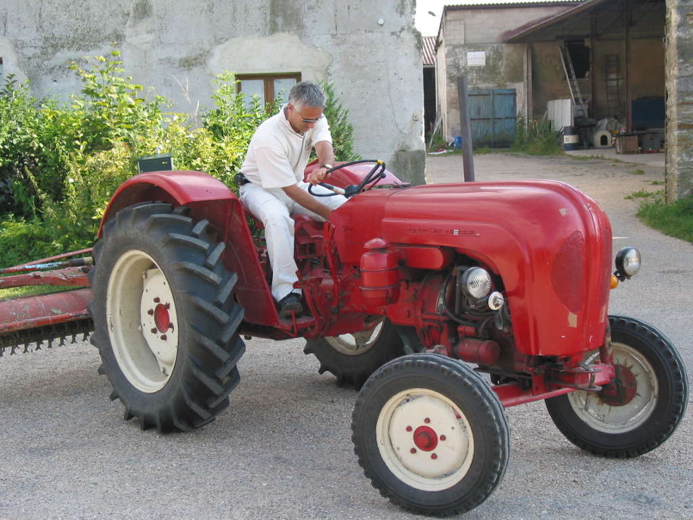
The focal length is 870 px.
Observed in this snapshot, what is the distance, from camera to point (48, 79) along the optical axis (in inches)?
404

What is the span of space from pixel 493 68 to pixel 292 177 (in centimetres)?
2447

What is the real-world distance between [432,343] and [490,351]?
0.36 m

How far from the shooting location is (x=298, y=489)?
360 centimetres

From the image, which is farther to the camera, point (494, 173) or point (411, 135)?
point (494, 173)

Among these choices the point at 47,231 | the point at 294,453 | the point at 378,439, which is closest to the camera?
the point at 378,439

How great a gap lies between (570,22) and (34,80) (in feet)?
63.5

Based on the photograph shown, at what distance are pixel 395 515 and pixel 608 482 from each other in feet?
3.07

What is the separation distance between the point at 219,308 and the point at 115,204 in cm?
109

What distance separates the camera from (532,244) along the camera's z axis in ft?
11.0

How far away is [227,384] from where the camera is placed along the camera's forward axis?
13.6 feet

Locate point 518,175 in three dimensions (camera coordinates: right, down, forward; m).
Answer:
(3.55, -1.76, 18.08)

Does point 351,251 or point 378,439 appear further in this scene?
point 351,251

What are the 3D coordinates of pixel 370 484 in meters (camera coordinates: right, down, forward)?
(0.10, 0.94, 3.65)

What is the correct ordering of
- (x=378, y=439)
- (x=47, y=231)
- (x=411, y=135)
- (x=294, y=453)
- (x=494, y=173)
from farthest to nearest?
(x=494, y=173) > (x=411, y=135) > (x=47, y=231) > (x=294, y=453) > (x=378, y=439)

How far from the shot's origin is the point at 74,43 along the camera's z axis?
10188 mm

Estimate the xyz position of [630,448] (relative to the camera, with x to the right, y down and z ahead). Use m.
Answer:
(1.25, 0.83, 3.83)

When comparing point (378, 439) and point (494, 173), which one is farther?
point (494, 173)

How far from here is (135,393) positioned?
14.7 feet

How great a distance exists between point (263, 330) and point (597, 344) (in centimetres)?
181

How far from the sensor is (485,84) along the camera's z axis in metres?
27.8

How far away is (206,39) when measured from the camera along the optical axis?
10367 mm

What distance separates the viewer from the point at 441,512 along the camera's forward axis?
325 cm
